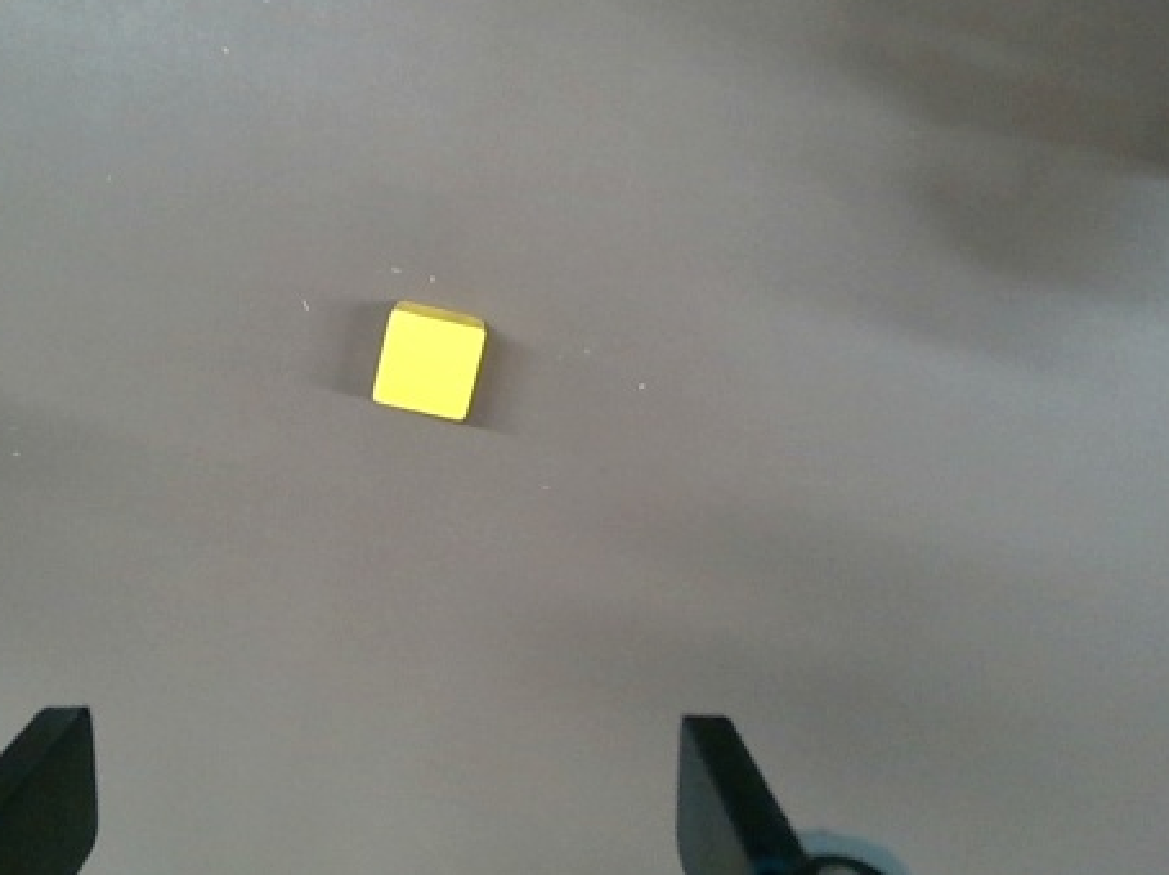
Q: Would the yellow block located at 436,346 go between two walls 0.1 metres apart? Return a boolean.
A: True
